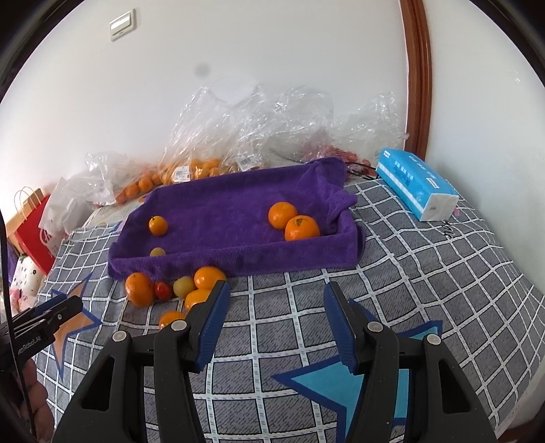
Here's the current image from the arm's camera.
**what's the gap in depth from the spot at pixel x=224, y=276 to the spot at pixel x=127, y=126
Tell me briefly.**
Roughly 8.0 inches farther from the camera.

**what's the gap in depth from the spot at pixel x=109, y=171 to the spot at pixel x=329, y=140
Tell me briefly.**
Roughly 4.4 inches farther from the camera.

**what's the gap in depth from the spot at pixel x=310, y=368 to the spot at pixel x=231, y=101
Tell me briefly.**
Roughly 11.4 inches farther from the camera.

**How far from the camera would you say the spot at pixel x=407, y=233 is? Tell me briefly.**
Its depth is about 9.7 inches.

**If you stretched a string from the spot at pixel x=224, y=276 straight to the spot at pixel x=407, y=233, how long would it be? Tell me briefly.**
I'd say 9.5 inches.

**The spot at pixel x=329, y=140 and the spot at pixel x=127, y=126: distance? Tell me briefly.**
My estimate is 21.6 inches.

